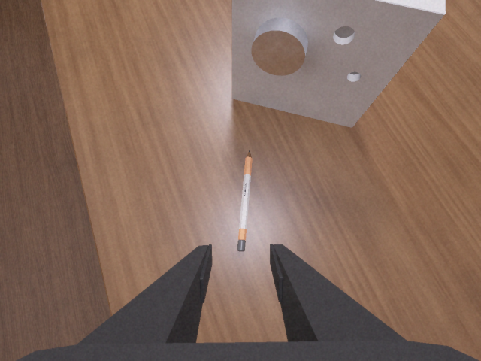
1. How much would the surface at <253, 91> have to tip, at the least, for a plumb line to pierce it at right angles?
Approx. 90°.
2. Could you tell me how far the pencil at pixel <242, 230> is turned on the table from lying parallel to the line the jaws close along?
Approx. 84°.
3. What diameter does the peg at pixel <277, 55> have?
Approx. 5 centimeters.
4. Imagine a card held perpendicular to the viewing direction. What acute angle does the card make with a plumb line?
Approx. 70°.
